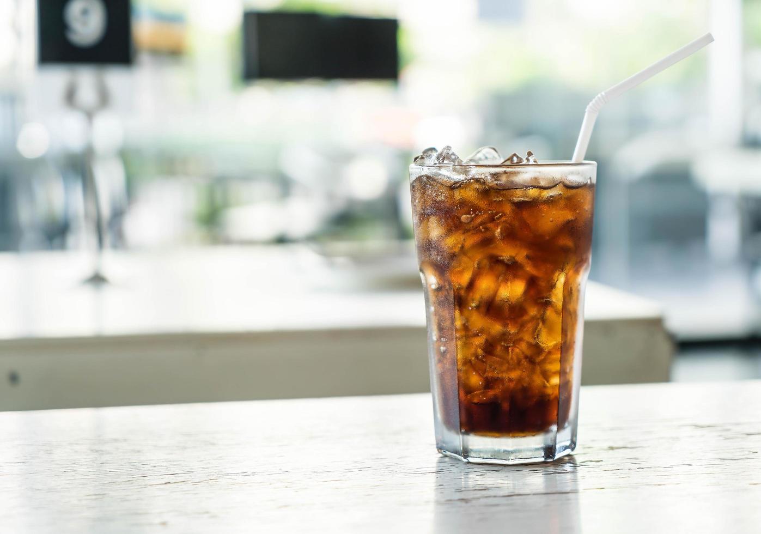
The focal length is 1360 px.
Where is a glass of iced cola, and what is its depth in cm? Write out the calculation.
Position in the image: (503, 299)
Endpoints: (492, 149), (510, 462)
Apparent size = √((510 - 492)² + (462 - 149)²) = 314 px
Actual size ≈ 14.8 cm
Distance from the camera = focal length · actual size / apparent size = 1360 · 14.8 / 314 = 64.1 cm
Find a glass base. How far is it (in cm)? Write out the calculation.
Position in the image: (511, 448)
Endpoints: (438, 451), (575, 443)
Apparent size = √((575 - 438)² + (451 - 443)²) = 137 px
Actual size ≈ 6.4 cm
Distance from the camera = focal length · actual size / apparent size = 1360 · 6.4 / 137 = 63.5 cm
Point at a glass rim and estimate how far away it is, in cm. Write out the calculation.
Position in the image: (517, 166)
Endpoints: (409, 166), (596, 163)
Apparent size = √((596 - 409)² + (166 - 163)²) = 187 px
Actual size ≈ 8.7 cm
Distance from the camera = focal length · actual size / apparent size = 1360 · 8.7 / 187 = 63.3 cm
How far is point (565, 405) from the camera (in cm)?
65.2
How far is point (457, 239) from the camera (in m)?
0.65
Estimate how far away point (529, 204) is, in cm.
63.7
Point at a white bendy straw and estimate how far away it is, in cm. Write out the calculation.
Position in the image: (626, 86)
Endpoints: (573, 152), (710, 34)
Apparent size = √((710 - 573)² + (152 - 34)²) = 181 px
Actual size ≈ 8.6 cm
Distance from the camera = focal length · actual size / apparent size = 1360 · 8.6 / 181 = 64.6 cm
